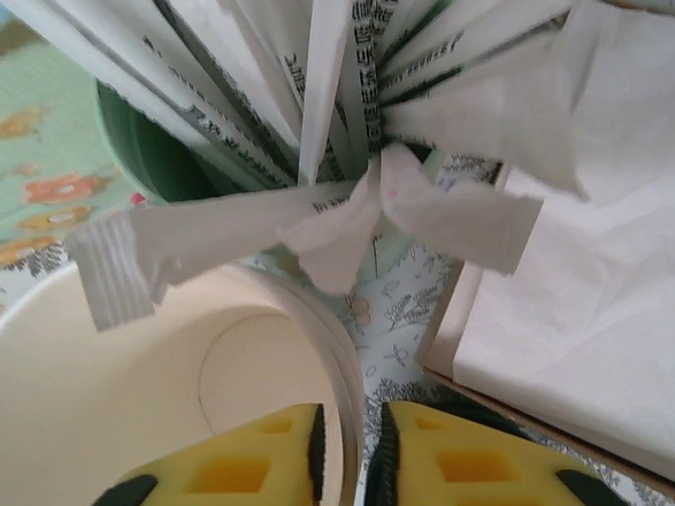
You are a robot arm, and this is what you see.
The z-distance from the camera to pixel column 647, row 89 is 22.1 cm.
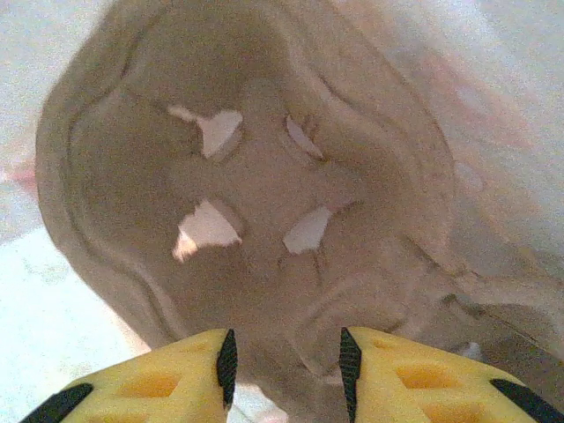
The z-distance from the camera to pixel column 52, row 310 is 18.9 cm.
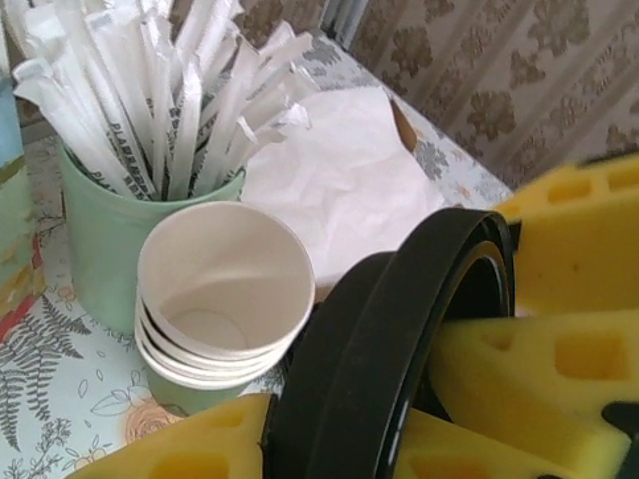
The z-distance from the camera to pixel column 606, row 110 is 58.1 cm.
